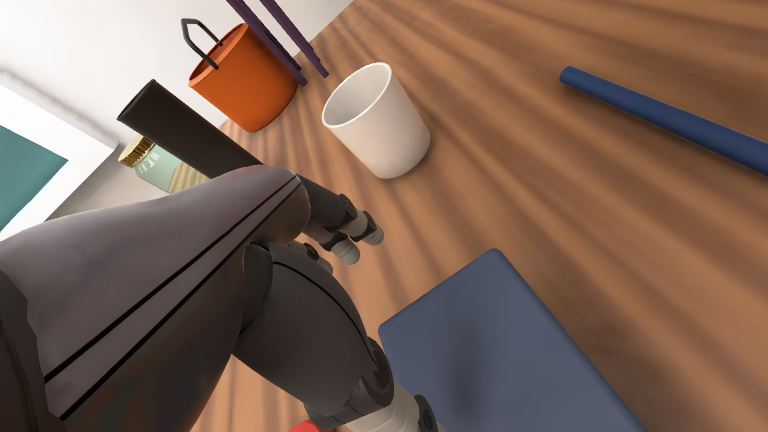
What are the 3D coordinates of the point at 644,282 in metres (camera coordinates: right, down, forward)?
(0.161, 0.041, 0.196)

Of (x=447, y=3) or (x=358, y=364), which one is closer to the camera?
(x=358, y=364)

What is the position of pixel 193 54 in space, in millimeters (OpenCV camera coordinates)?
(-676, -573, 1127)

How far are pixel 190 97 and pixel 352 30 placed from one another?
82.5 centimetres

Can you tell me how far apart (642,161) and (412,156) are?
0.657 feet

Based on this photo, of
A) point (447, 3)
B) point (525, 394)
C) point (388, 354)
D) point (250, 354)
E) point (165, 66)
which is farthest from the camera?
point (165, 66)

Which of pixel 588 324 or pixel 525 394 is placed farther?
pixel 588 324

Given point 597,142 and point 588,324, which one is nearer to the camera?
point 588,324

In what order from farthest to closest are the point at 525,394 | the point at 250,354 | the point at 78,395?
the point at 525,394
the point at 250,354
the point at 78,395

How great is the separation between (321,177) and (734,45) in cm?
43.0

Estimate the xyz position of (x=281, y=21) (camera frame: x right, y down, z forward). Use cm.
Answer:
(-18.7, -35.5, 58.1)

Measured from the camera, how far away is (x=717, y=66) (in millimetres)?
238

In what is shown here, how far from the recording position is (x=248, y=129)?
724mm

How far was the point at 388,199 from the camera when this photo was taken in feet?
1.193

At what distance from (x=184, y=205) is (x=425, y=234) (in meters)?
0.256

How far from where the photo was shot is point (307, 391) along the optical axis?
0.080 metres

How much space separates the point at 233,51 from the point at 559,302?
2.207 ft

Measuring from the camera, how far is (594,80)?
273 millimetres

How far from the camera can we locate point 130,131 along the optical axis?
1.215 metres

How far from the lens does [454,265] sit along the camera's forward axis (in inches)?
10.80

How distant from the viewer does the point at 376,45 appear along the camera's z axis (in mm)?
604

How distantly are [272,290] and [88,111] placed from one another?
5.018 ft

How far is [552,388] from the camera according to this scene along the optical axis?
5.27 inches
